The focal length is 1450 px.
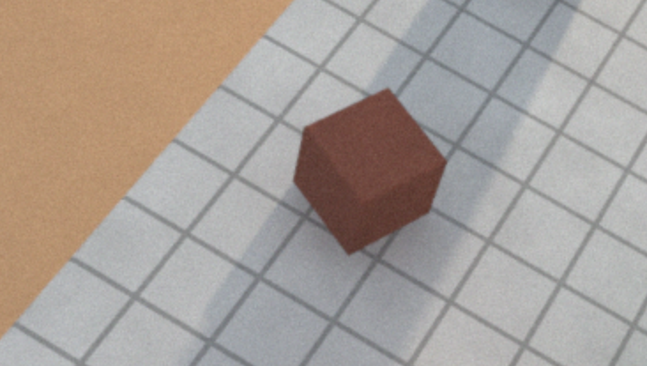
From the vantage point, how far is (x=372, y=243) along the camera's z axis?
69.2 centimetres

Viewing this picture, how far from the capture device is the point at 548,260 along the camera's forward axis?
27.60 inches

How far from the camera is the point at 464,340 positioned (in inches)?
26.44

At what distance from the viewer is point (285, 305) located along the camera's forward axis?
0.670 meters
